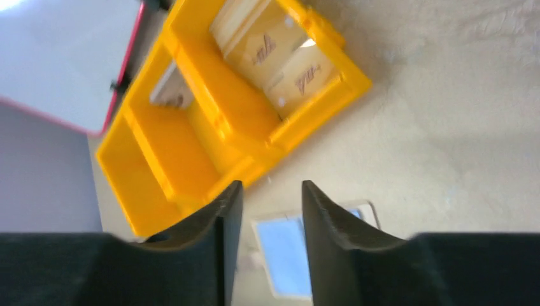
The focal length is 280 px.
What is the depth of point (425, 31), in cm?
22.5
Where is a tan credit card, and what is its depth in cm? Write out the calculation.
Pixel: (261, 47)
Endpoints: (243, 25), (286, 62)
Size in pixels = √((286 − 243)² + (62 − 25)²) = 57 px
Real size ≈ 5.7 cm
Depth = focal length × real size / size in pixels = 280 × 5.7 / 57 = 28.0 cm
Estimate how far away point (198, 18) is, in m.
0.286
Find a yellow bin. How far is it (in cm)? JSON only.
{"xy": [175, 153], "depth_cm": 35.0}
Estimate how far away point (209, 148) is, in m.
0.381
